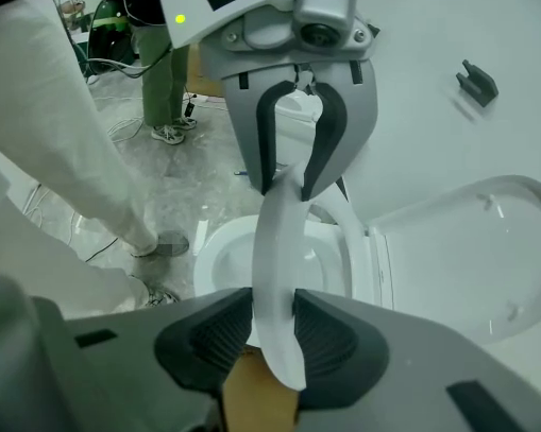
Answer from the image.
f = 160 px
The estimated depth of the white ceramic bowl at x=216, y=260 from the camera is 370 mm.
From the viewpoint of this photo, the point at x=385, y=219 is 440 mm away.
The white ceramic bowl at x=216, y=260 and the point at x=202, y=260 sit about 35 mm from each other.
